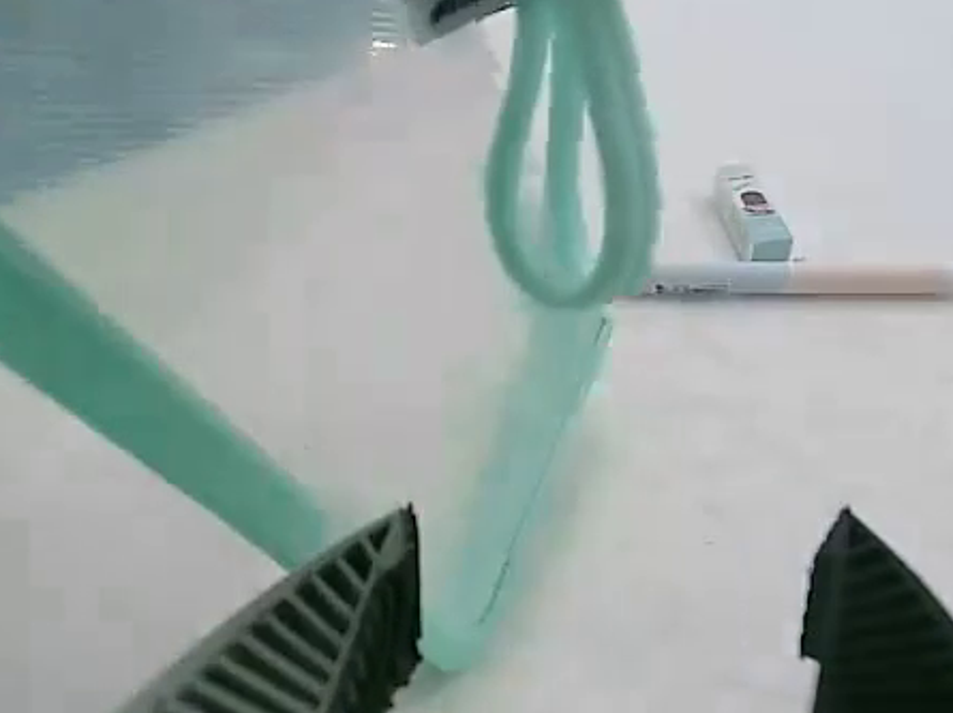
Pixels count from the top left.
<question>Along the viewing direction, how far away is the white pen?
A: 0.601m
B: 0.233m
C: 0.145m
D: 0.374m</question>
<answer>D: 0.374m</answer>
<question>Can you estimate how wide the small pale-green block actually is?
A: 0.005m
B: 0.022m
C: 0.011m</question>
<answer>B: 0.022m</answer>
